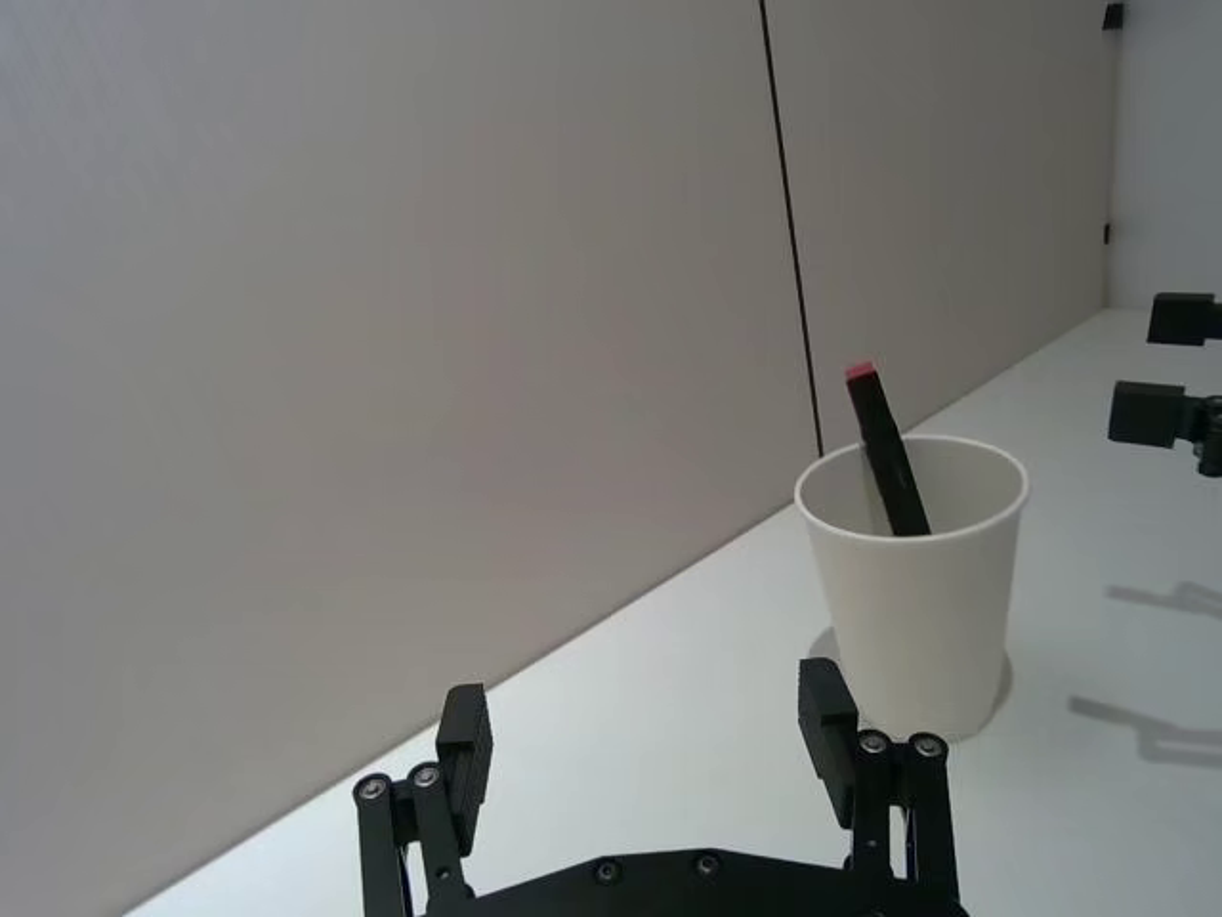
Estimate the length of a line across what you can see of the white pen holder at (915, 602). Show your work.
Actual span ~ 7.1 cm
Edges: (823, 587), (1011, 587)
Span in the image = 1011 - 823 = 188 px
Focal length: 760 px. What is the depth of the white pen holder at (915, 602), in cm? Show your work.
Depth = focal length * actual span / span in the image = 760 * 7.1 / 188 = 28.7 cm
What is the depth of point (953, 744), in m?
0.322
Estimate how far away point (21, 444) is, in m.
0.282
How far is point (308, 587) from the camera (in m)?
0.355
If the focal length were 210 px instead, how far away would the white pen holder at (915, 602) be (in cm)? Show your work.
Depth = focal length * actual span / span in the image = 210 * 7.1 / 188 = 7.9 cm
